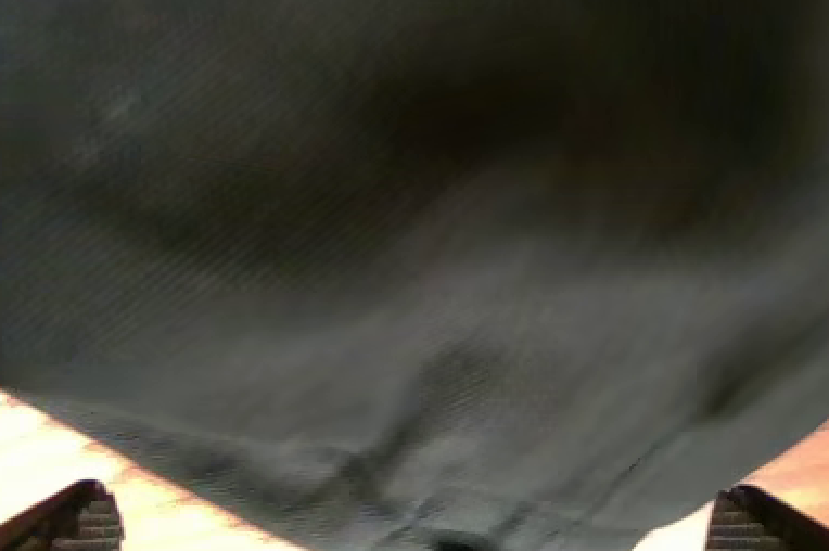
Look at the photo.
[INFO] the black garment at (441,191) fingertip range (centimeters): 4.5
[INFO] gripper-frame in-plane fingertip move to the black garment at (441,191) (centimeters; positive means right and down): [0.4, -4.1]
